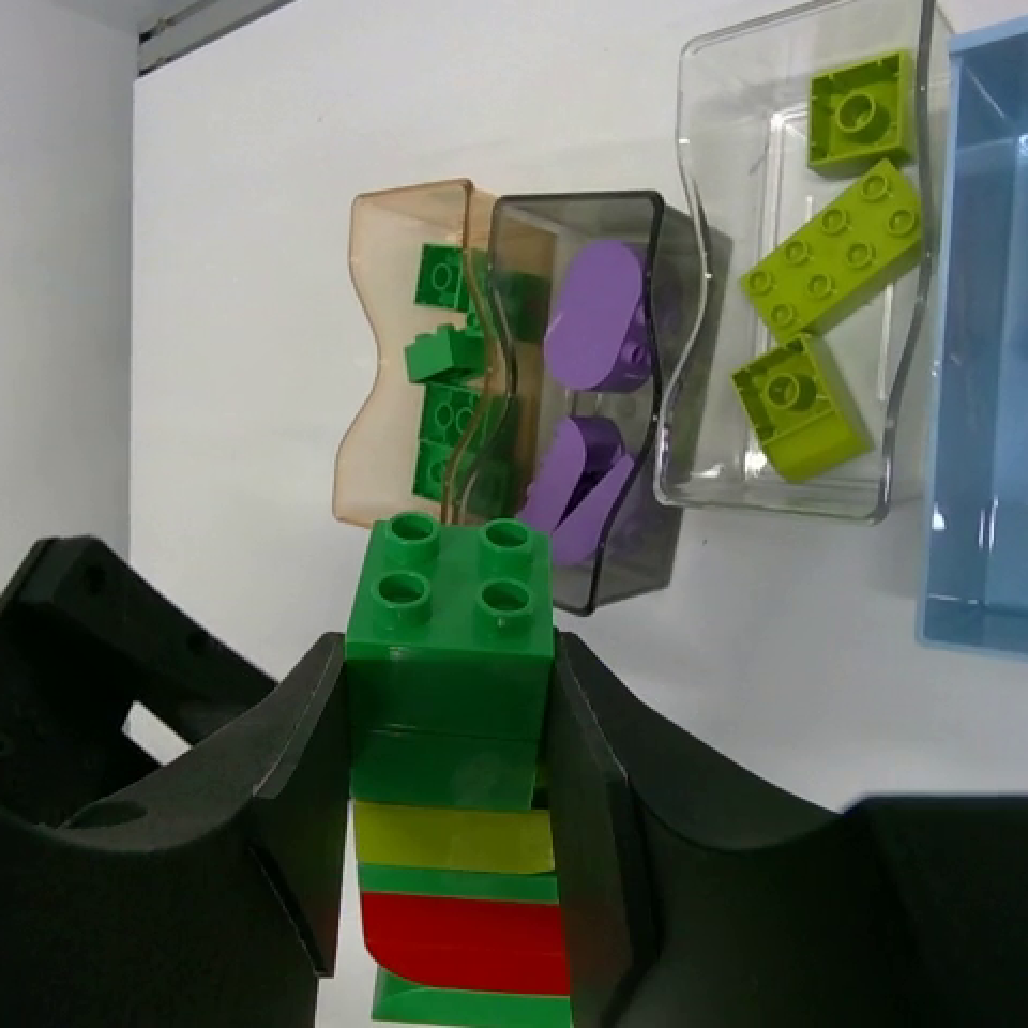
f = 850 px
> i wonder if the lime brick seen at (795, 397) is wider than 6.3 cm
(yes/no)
no
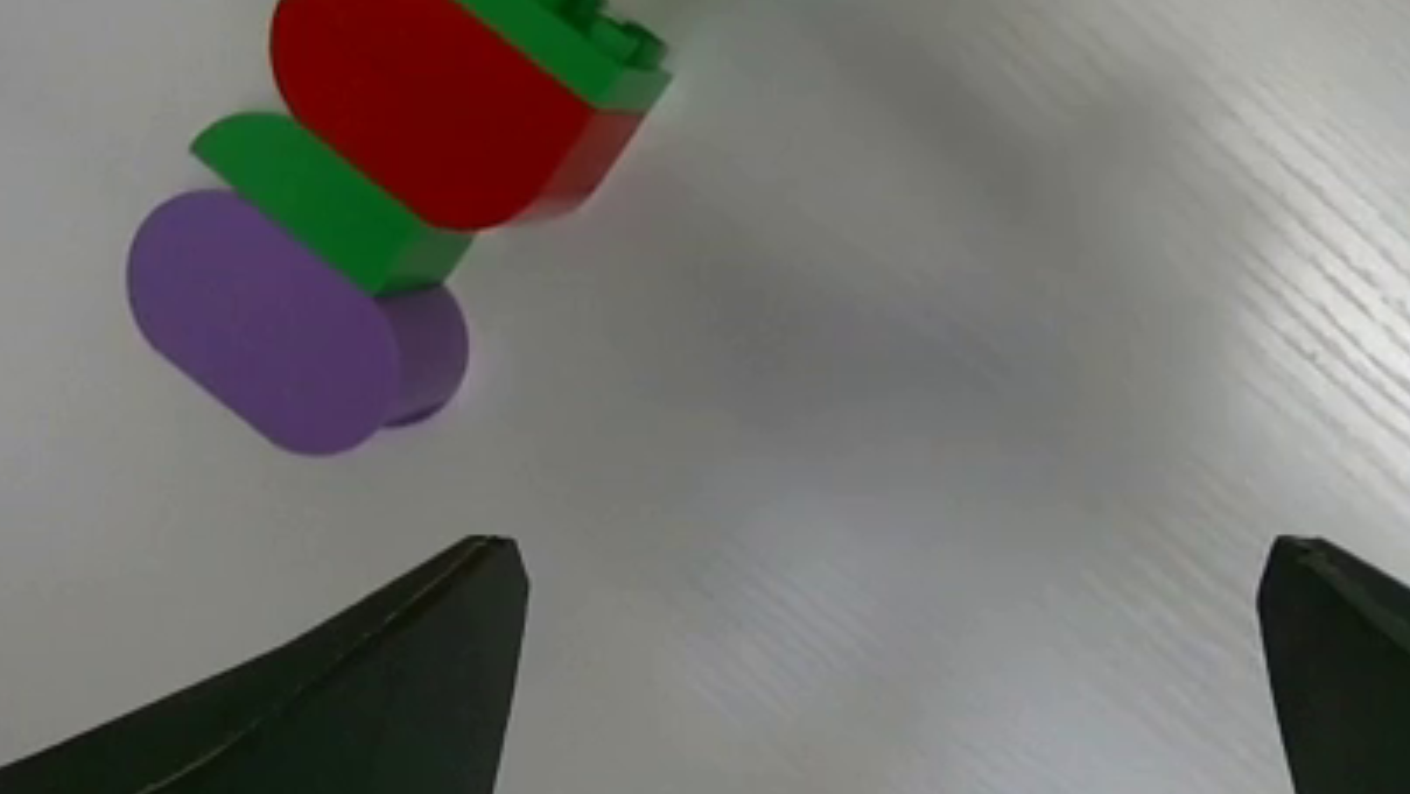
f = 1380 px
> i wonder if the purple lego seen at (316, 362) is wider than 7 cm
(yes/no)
no
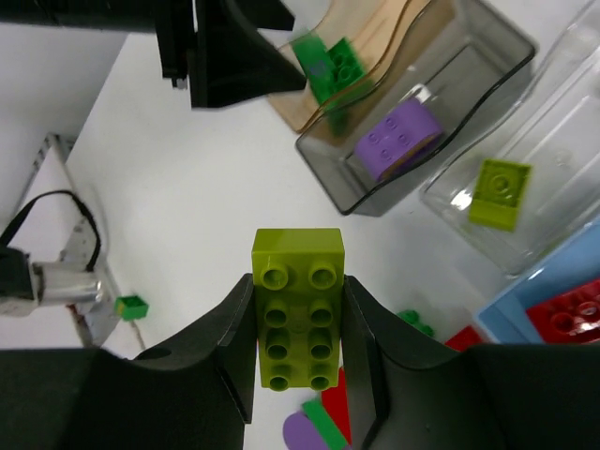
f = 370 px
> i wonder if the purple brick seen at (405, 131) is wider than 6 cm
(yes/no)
no
